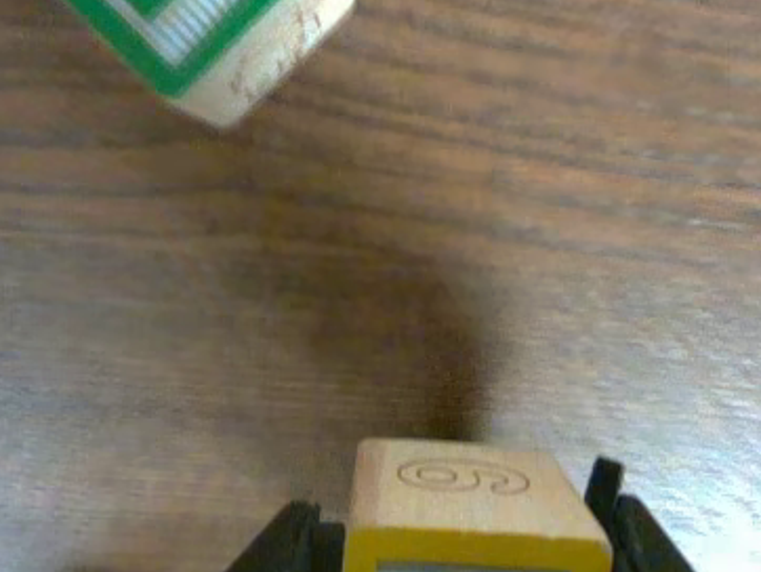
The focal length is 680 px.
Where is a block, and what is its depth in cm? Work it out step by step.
Pixel: (478, 552)
Endpoints: (346, 553), (611, 567)
Apparent size = √((611 - 346)² + (567 - 553)²) = 265 px
Physical size ≈ 2.8 cm
Distance from the camera = focal length × physical size / apparent size = 680 × 2.8 / 265 = 7.2 cm
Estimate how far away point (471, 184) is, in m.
0.12
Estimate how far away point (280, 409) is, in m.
0.12
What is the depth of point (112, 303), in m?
0.11
